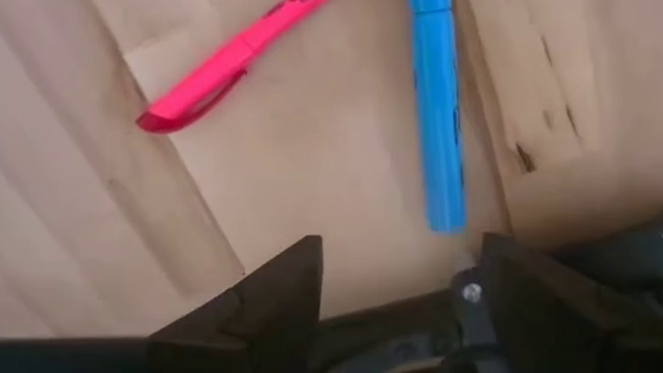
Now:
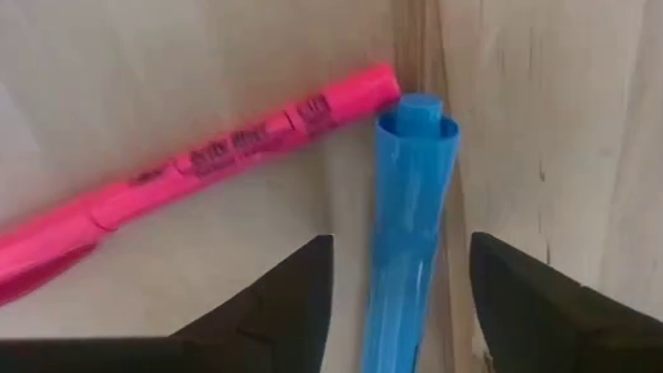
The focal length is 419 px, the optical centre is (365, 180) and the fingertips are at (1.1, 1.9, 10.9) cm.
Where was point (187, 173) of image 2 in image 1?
[296, 0]
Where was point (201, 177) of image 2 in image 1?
[304, 1]
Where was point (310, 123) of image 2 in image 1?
out of view
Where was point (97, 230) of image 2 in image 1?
[249, 50]
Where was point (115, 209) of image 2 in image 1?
[258, 34]
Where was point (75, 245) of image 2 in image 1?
[238, 62]
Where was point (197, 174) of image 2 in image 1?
[302, 1]
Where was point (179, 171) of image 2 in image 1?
[291, 0]
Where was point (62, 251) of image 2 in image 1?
[232, 67]
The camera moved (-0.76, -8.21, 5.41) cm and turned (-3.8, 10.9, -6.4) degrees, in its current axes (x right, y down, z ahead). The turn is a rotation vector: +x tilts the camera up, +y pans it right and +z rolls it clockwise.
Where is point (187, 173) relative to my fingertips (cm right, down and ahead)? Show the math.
In image 1: (296, 0)
Lens distortion: small
With the camera's turn undone = (296, 0) rotated by (3.8, -10.9, 6.4) degrees = (231, -55)
Parallax in y = -55 - 173 = -228 px
Pixels from centre = -55 - 180 = -235 px
Depth = (focal length · move down - pixels from centre · move ahead) / parallax = (419 · (-8.21) - (-235) · 5.41) / (-228) = (-3439.99 - (-1271.35)) / (-228) = -2168.64 / (-228) = 9.5 cm
Right of the camera = (x - centre x) · depth / focal length = (187 - 365) · 9.5 / 419 = -4.0 cm
Down from the camera = (y - centre y) · depth / focal length = (173 - 180) · 9.5 / 419 = -0.2 cm
From the fingertips = (right, down, depth) - fingertips = (-4.0, -0.2, 9.5) - (1.1, 1.9, 10.9) = (-5.1, -2.1, -1.4) cm
Between the fingers? no
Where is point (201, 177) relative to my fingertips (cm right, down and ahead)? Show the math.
In image 1: (304, 1)
Lens distortion: small
With the camera's turn undone = (304, 1) rotated by (3.8, -10.9, 6.4) degrees = (240, -53)
Parallax in y = -53 - 177 = -230 px
Pixels from centre = -53 - 180 = -233 px
Depth = (focal length · move down - pixels from centre · move ahead) / parallax = (419 · (-8.21) - (-233) · 5.41) / (-230) = (-3439.99 - (-1260.53)) / (-230) = -2179.46 / (-230) = 9.5 cm
Right of the camera = (x - centre x) · depth / focal length = (201 - 365) · 9.5 / 419 = -3.7 cm
Down from the camera = (y - centre y) · depth / focal length = (177 - 180) · 9.5 / 419 = -0.1 cm
From the fingertips = (right, down, depth) - fingertips = (-3.7, -0.1, 9.5) - (1.1, 1.9, 10.9) = (-4.8, -2.0, -1.4) cm
Between the fingers? no
